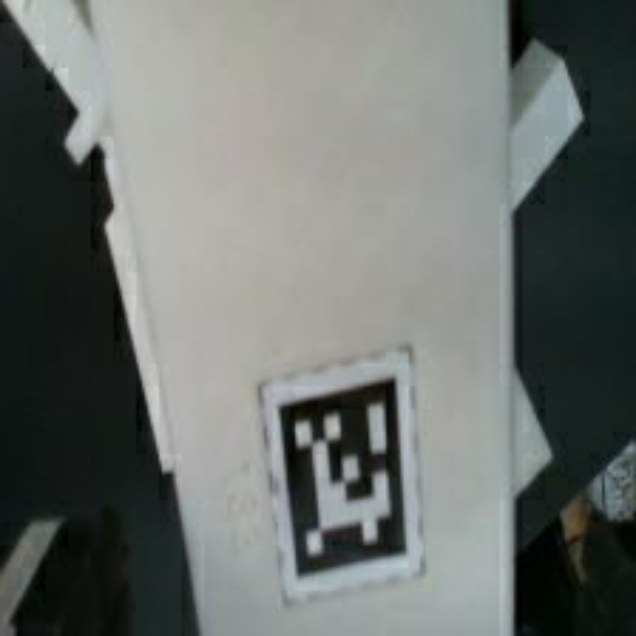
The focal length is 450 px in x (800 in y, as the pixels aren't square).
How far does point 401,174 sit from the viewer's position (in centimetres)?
6.7

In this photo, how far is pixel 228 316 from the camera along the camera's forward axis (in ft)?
0.230

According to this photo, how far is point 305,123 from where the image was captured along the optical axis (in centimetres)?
6.4

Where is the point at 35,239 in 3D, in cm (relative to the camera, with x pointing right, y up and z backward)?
(-14.8, 2.1, -23.2)

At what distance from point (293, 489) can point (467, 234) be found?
3.7cm

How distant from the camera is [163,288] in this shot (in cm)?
6.9

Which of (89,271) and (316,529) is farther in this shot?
(89,271)

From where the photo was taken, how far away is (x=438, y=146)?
0.066 metres

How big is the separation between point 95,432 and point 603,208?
1.005 feet

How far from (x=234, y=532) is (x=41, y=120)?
0.647 feet

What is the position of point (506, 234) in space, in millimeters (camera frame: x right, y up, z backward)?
(29, 7, -70)

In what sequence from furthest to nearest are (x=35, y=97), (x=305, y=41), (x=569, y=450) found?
(x=569, y=450) → (x=35, y=97) → (x=305, y=41)

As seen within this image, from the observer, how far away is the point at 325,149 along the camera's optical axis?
65 millimetres

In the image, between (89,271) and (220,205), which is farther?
(89,271)

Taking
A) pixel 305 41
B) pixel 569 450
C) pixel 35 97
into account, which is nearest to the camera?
pixel 305 41

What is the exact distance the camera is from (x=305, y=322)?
7.1cm

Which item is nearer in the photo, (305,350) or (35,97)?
(305,350)

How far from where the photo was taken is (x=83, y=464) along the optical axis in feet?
0.897

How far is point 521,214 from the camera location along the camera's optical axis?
257 millimetres

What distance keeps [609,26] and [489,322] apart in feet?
0.716

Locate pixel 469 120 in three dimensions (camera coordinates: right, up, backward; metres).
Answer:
(0.021, 0.016, -0.066)

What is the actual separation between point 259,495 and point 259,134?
0.113ft
